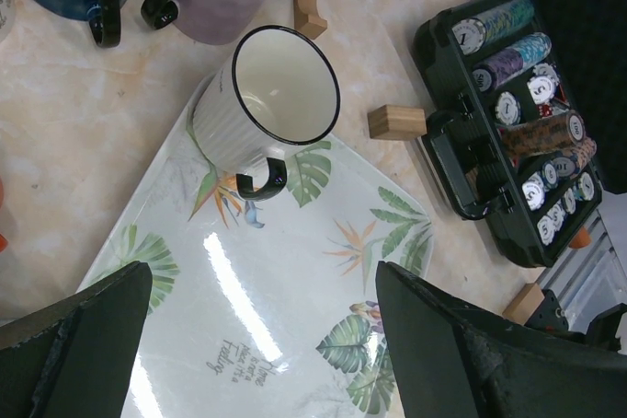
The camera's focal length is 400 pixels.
[request] Turn this photo upside down. Is the wooden block located at x=397, y=123 then to the right or left of the gripper? Return JSON.
[reply] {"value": "left"}
[request] Suppose someone rolled the wooden block located at x=397, y=123 directly at the mug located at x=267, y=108. Would it head toward the right or left of the photo? Return JSON.
[reply] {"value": "left"}
